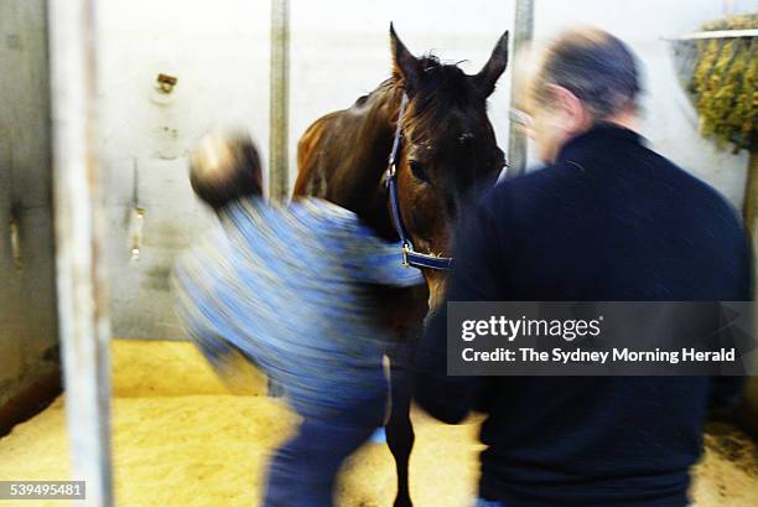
Is the blue plaid jacket more than 0.7 feet wide, edge to edge?
A) Yes
B) No
A) Yes
